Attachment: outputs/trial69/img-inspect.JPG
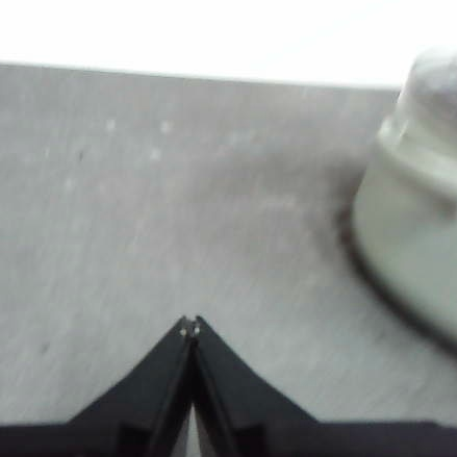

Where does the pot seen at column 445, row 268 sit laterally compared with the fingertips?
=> right by 154 mm
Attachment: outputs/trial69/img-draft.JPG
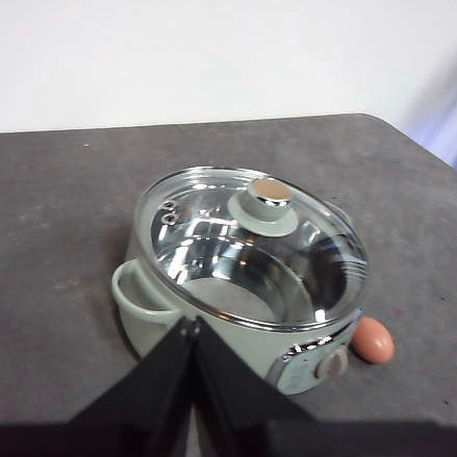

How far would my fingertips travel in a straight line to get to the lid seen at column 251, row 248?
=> approximately 444 mm
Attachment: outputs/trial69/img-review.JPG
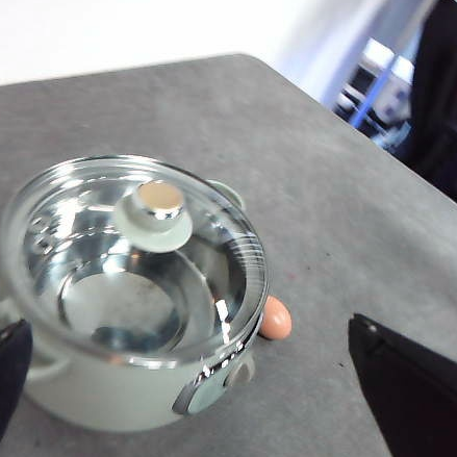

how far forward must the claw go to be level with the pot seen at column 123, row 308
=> approximately 331 mm
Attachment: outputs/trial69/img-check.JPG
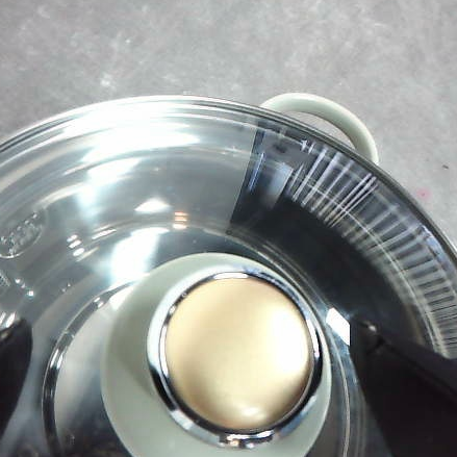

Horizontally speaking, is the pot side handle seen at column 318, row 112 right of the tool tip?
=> yes
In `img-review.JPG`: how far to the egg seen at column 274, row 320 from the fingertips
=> approximately 432 mm
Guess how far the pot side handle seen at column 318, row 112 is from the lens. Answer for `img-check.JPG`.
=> approximately 252 mm
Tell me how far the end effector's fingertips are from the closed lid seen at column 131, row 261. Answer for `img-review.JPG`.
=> approximately 403 mm
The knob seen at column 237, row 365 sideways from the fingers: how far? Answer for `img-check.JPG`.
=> right by 12 mm
